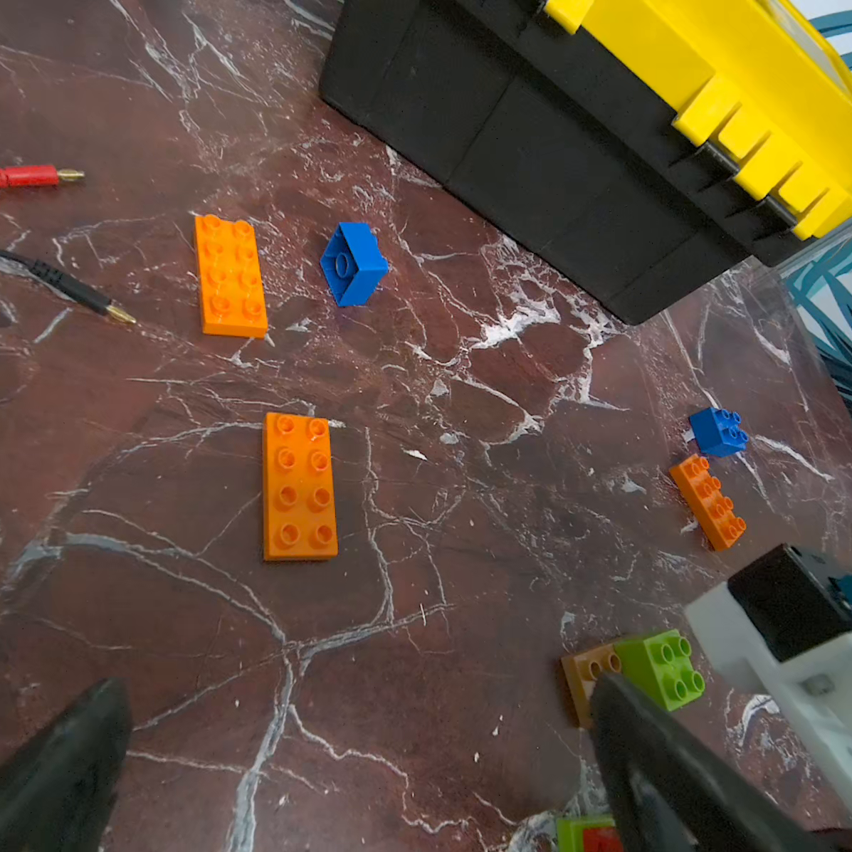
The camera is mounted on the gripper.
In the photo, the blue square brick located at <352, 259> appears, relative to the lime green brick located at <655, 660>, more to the left.
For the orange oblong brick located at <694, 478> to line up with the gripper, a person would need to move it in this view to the left.
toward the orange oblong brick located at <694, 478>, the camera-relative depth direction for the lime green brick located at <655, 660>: farther
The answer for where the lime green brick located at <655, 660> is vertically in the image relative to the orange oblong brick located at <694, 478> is down.
